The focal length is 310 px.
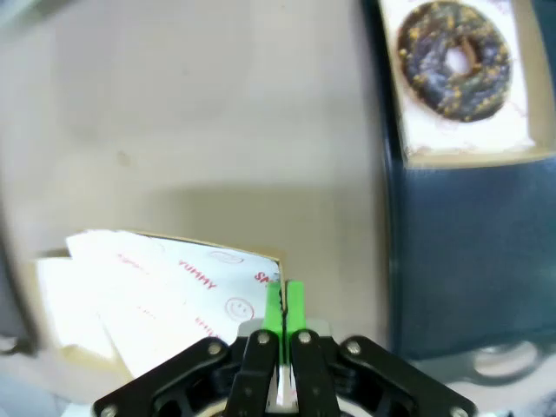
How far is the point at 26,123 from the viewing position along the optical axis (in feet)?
0.91

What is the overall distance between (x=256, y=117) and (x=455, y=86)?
0.15 meters

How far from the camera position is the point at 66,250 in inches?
12.11

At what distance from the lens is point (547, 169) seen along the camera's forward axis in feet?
0.69

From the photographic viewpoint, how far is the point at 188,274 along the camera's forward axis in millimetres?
157

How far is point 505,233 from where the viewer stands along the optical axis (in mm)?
231

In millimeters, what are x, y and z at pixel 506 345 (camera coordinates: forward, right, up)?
(255, 246, -140)

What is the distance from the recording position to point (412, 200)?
23.7cm

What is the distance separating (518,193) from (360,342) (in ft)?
0.75

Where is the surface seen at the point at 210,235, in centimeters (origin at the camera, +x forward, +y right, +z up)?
(27.5, -6.0, -1.8)

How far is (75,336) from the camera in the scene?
0.34m

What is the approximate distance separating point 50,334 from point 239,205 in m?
0.36

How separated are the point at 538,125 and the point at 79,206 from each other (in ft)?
1.44

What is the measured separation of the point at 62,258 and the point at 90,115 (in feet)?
0.57

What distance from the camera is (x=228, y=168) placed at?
257 millimetres

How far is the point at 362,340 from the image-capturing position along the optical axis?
0.10 metres

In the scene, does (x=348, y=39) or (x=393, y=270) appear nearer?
(x=348, y=39)

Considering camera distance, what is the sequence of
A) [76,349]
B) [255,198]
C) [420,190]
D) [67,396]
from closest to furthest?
1. [420,190]
2. [255,198]
3. [76,349]
4. [67,396]

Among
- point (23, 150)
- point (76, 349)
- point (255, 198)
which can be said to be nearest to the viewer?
point (255, 198)

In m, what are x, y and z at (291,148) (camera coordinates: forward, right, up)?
(0.246, 0.010, 0.053)

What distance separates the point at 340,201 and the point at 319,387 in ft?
0.62

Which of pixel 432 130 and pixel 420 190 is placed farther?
pixel 420 190

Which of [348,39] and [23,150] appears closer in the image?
[348,39]
